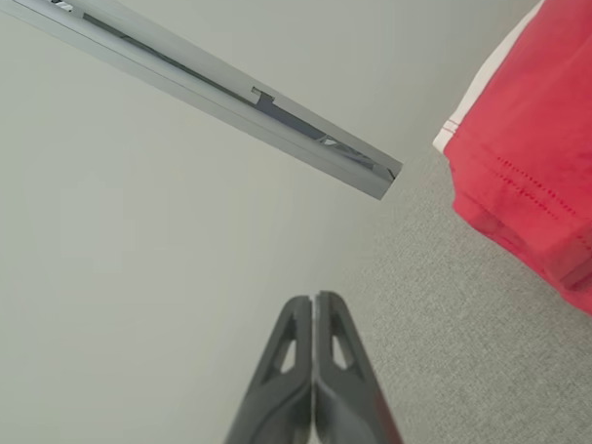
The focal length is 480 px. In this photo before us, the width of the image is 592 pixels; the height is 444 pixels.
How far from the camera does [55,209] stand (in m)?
0.779

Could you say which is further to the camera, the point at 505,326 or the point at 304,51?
the point at 304,51

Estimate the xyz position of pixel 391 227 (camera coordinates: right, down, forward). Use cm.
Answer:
(8.2, 0.5, 41.9)

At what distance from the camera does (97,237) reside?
31.59 inches

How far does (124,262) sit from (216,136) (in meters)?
0.273

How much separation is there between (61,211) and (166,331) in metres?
0.276

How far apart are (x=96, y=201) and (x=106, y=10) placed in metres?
0.280

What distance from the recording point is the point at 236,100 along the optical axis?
735 millimetres

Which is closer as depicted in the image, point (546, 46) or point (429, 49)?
point (546, 46)

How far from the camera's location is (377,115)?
74.7 centimetres

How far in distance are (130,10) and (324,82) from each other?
28.0cm

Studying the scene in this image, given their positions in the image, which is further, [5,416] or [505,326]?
[5,416]

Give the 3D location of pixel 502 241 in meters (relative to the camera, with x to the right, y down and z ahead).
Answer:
(0.078, 0.007, 0.180)

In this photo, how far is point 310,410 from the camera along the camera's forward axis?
78 millimetres

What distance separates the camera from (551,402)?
0.194m

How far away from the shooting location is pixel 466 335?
25.8 centimetres

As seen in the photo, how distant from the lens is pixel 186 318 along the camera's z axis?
2.866 ft

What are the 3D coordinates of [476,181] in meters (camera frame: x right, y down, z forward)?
(0.069, -0.016, 0.186)

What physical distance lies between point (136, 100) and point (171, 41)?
99mm

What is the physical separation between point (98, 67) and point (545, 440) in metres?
0.711

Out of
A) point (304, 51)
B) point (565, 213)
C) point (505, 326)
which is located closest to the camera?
point (565, 213)

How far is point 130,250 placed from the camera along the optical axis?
0.814 meters

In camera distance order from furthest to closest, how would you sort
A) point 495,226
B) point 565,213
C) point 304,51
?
point 304,51 → point 495,226 → point 565,213
